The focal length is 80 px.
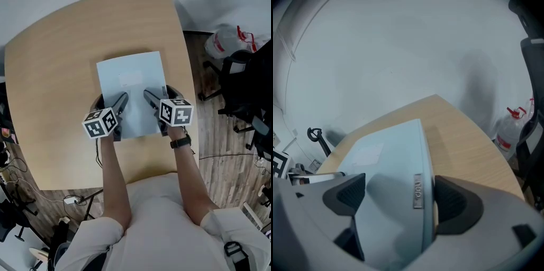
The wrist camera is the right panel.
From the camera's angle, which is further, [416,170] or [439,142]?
[439,142]

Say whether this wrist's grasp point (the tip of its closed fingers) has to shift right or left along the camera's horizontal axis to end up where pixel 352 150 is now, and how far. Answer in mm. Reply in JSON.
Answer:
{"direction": "left", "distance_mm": 109}

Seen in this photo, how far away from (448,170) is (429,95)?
1.709ft

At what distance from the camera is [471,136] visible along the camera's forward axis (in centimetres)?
18.0

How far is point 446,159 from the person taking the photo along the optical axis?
6.68 inches

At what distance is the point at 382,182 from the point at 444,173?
0.12m

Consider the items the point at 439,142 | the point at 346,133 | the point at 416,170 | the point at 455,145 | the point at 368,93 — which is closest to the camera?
the point at 416,170

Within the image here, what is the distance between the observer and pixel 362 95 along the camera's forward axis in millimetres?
533

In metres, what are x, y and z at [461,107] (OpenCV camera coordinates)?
(0.412, -0.216, 0.554)

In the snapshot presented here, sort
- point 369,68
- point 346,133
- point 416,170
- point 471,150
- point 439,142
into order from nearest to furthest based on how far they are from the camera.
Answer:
point 416,170, point 471,150, point 439,142, point 369,68, point 346,133

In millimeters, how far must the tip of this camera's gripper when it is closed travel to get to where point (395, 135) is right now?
64

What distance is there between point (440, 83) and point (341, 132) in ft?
3.76

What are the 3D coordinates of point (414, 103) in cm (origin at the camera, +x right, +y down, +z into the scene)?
(4.8, -22.0, 53.1)

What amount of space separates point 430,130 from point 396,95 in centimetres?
41.6

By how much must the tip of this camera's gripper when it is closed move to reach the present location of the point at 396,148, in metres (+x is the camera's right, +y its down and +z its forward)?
(0.002, -0.032, 0.016)

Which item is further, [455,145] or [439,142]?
[439,142]

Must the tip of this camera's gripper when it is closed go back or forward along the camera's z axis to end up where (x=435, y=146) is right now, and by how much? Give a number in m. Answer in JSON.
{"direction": "forward", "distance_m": 0.103}

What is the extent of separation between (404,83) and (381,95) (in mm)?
186

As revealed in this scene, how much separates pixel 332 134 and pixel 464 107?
1.55 m

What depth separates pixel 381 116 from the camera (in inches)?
25.53

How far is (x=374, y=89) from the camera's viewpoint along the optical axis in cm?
50.5

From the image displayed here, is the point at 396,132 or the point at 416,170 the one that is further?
the point at 396,132

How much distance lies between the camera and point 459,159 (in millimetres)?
156

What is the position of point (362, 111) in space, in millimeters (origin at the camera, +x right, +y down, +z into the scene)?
(-406, -216, 618)

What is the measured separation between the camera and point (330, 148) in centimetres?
103.7

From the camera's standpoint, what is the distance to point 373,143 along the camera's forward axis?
5.68 inches

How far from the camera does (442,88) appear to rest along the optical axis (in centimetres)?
48.8
